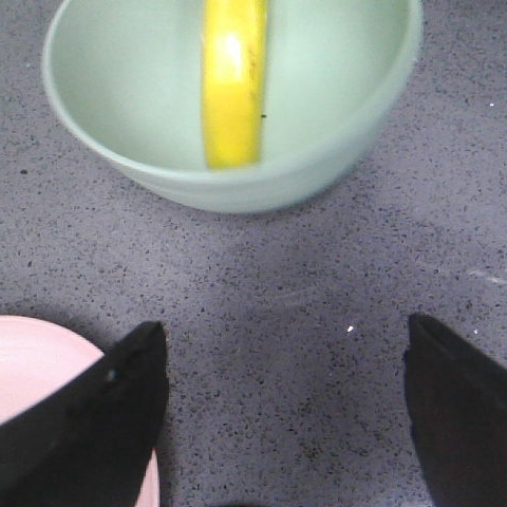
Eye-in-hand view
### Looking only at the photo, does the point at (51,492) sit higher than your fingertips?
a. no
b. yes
a

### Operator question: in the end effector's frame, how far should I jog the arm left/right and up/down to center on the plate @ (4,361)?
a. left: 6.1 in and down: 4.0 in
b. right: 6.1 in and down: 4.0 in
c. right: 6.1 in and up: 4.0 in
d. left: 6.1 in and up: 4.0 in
a

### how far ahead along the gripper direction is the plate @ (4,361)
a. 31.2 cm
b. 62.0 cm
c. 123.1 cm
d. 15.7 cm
d

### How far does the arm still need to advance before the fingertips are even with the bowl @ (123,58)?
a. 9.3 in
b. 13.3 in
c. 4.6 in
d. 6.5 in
a

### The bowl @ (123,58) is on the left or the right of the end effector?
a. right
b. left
b

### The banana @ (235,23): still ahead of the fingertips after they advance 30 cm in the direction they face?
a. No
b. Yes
a

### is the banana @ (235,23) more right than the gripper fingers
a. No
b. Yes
a

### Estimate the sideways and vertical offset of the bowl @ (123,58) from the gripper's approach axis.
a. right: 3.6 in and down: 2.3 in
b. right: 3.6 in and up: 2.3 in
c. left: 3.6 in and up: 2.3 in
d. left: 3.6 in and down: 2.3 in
c

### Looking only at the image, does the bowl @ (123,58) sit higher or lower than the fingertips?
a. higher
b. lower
a

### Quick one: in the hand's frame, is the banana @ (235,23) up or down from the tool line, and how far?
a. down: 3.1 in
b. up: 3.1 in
b

